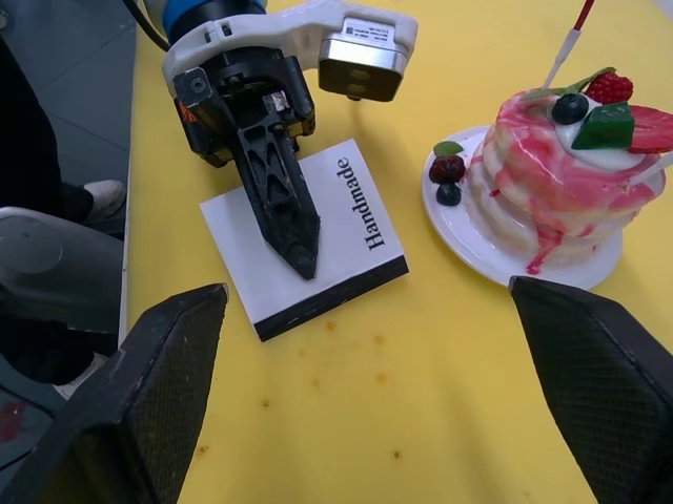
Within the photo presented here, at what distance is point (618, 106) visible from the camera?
0.180 m

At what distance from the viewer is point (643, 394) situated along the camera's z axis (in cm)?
6.1

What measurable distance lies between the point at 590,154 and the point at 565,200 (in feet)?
0.075

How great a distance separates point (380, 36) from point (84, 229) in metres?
0.333

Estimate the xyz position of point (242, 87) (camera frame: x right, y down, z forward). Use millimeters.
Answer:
(-43, -73, 183)

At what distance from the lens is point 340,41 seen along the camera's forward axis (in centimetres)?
18.9

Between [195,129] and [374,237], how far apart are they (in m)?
0.102

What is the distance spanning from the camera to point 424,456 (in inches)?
7.19

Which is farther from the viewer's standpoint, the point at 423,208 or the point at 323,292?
the point at 423,208

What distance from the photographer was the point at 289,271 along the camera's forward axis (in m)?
0.201

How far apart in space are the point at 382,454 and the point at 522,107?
0.181 meters

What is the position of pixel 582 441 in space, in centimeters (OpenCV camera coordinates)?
(4.5, 3.5, 7.5)

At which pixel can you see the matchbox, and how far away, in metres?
(352, 221), 0.217 metres

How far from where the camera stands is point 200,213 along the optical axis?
224 millimetres

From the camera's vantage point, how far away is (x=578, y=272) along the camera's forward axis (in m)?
0.226

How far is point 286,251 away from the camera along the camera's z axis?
0.194 m
